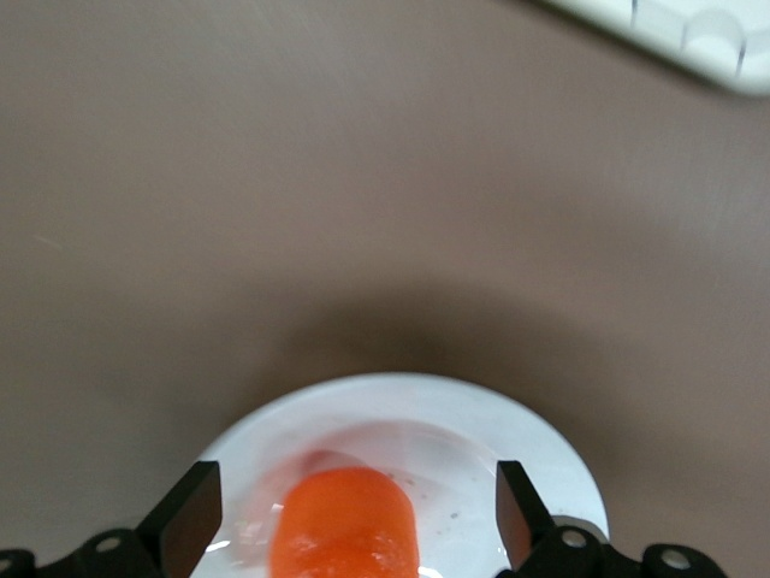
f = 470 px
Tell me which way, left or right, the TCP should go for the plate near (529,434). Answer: right
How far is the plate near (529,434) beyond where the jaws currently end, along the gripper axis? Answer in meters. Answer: ~0.066m
